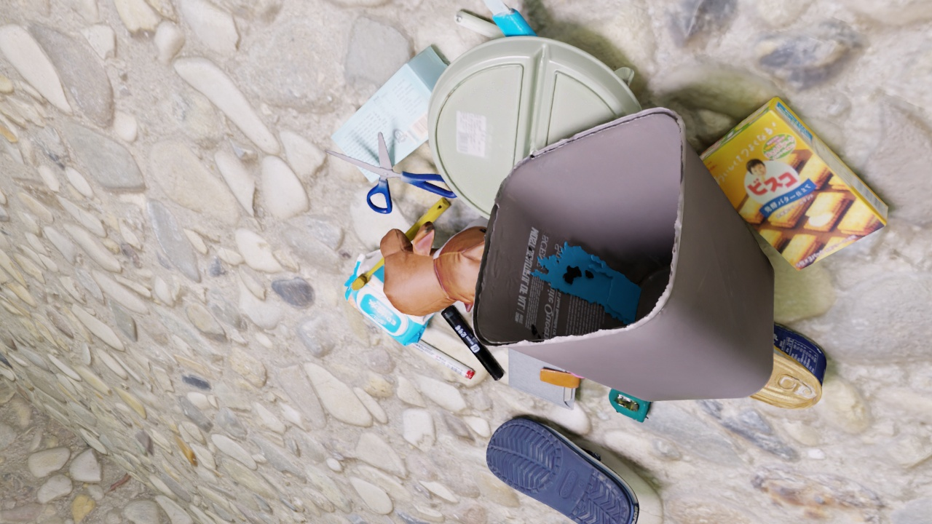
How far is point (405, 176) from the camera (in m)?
0.778
